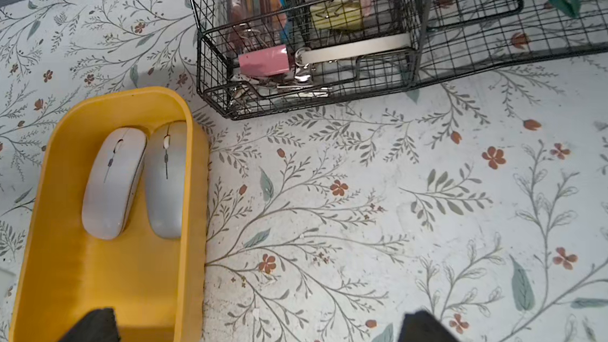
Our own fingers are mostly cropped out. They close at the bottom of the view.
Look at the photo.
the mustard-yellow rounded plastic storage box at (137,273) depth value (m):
0.369
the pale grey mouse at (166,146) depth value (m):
0.373
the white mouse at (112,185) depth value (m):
0.377
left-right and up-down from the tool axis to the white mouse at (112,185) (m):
0.156 left; 0.136 down
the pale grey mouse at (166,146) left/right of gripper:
left
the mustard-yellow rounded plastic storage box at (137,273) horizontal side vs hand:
left
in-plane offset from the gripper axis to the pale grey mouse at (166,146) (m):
0.099 left; 0.101 down
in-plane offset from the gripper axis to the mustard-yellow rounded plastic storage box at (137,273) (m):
0.127 left; 0.205 down
